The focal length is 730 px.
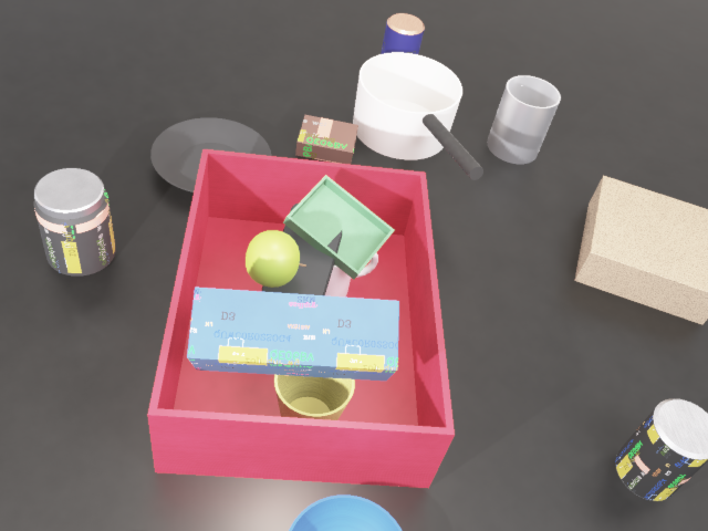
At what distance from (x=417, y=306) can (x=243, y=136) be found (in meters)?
0.428

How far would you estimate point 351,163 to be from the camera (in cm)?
117.7

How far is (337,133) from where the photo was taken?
3.863 ft

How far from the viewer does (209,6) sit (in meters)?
1.437

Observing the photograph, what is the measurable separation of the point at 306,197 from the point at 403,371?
249 millimetres

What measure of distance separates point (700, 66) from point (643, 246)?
28.20 inches

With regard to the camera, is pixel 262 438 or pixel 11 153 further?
pixel 11 153

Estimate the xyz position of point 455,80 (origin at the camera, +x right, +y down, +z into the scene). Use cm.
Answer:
(16.9, -30.8, 121.7)

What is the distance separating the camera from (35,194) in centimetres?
87.2

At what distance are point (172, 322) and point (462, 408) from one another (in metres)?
0.366

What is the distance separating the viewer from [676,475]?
2.607 ft

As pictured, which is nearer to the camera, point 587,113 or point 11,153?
point 11,153

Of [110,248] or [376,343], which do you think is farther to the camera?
[110,248]

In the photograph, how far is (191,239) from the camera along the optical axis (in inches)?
34.10

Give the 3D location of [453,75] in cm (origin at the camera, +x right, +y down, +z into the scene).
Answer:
(16.5, -31.7, 122.0)

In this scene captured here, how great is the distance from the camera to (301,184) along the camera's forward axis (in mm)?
1003

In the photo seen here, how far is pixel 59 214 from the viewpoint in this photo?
0.862 meters
